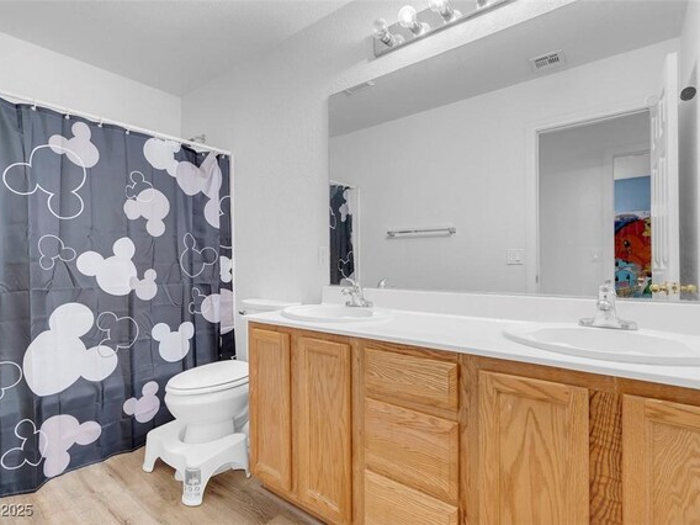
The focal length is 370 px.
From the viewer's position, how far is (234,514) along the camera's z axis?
1.62 meters

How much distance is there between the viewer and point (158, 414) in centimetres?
229

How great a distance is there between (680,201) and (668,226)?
87 millimetres

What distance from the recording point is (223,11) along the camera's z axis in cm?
207

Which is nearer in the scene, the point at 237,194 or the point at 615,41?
the point at 615,41

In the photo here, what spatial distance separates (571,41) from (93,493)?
9.26 ft

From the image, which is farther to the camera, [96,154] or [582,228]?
[96,154]

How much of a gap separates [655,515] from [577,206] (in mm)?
982

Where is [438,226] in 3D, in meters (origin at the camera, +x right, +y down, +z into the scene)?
(0.41, -0.17, 1.71)

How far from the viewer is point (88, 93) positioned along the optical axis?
2.58 metres

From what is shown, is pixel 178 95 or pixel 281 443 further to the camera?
pixel 178 95

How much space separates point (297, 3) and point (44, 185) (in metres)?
1.61

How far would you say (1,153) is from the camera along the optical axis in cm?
175

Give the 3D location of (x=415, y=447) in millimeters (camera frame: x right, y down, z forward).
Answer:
(212, 595, 1180)

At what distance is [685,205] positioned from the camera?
1.20 meters

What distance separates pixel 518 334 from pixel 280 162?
1.79 meters

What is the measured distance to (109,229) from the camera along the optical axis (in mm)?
2073

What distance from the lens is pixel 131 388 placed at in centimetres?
216

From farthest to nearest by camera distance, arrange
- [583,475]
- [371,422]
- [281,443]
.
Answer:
[281,443] > [371,422] > [583,475]

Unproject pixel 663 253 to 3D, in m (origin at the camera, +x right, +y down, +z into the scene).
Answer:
(1.07, -0.03, 1.24)

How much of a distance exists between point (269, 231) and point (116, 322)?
1.00 m

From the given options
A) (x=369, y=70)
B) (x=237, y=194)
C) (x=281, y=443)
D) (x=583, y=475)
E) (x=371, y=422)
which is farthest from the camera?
(x=237, y=194)

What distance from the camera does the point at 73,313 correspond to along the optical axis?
1950 mm
